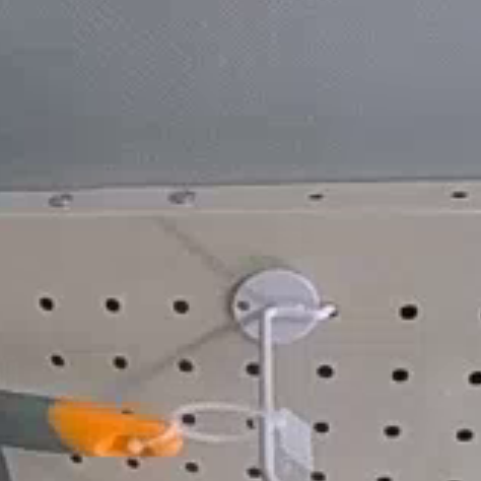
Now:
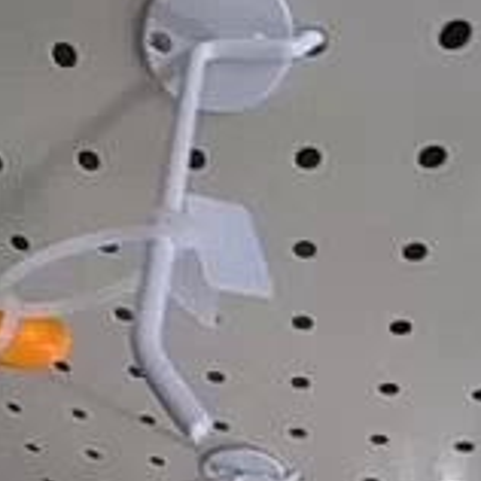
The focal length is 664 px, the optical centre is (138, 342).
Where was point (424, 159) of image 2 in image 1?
[395, 376]
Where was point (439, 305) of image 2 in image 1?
[410, 467]
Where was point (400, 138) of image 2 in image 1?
[380, 363]
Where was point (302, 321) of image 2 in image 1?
[318, 475]
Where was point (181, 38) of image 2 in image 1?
[255, 303]
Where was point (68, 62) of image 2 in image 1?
[182, 311]
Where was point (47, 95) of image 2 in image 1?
[164, 328]
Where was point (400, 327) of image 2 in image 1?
out of view
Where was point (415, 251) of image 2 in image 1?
[392, 430]
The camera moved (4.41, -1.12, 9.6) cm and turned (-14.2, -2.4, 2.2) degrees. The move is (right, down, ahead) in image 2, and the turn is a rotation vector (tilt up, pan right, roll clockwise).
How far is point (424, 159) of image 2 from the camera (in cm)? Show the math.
In image 1: (395, 376)
Lens distortion: small
Without the rotation = (395, 376) rotated by (14.2, 2.4, -2.2) degrees = (431, 198)
Shift in y = 198 − 159 = 39 px
Pixels from centre = 198 − 342 = -144 px
Depth = (focal length × move down − pixels from centre × move ahead) / shift = (664 × (-1.12) − (-144) × 9.6) / 39 = (-743.68 − (-1382.4)) / 39 = 638.72 / 39 = 16.4 cm
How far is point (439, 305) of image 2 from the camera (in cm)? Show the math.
In image 1: (410, 467)
Lens distortion: small
Without the rotation = (410, 467) rotated by (14.2, 2.4, -2.2) degrees = (441, 291)
Shift in y = 291 − 305 = -14 px
Pixels from centre = 291 − 342 = -51 px
Depth = (focal length × move down − pixels from centre × move ahead) / shift = (664 × (-1.12) − (-51) × 9.6) / (-14) = (-743.68 − (-489.6)) / (-14) = -254.08 / (-14) = 18.1 cm
